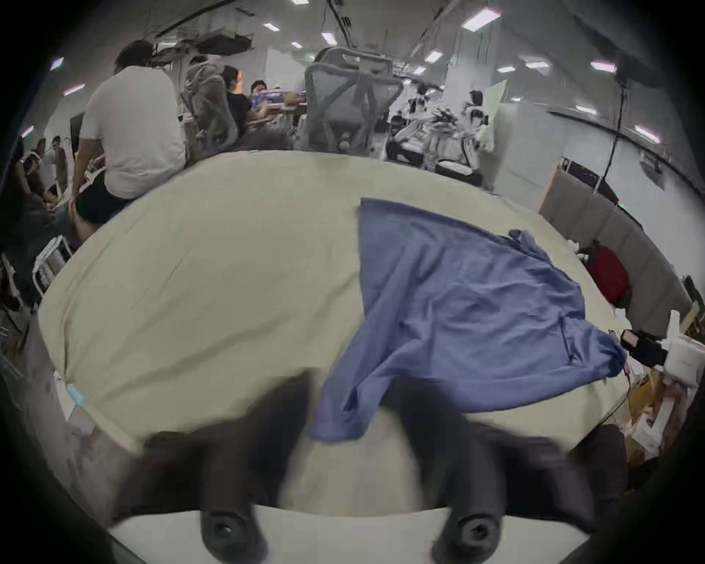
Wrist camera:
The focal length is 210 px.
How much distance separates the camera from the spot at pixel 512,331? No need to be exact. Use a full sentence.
The range from the camera to the spot at pixel 512,331 is 25cm.
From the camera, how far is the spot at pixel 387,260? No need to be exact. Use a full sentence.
The camera sees the spot at pixel 387,260 at a depth of 32cm.
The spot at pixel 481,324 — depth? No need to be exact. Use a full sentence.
The range from the camera to the spot at pixel 481,324 is 26cm.
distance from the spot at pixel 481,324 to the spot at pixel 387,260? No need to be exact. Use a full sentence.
The distance of the spot at pixel 481,324 from the spot at pixel 387,260 is about 17cm.
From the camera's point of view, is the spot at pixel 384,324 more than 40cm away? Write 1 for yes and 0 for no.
0
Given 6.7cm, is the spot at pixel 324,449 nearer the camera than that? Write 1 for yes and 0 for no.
0
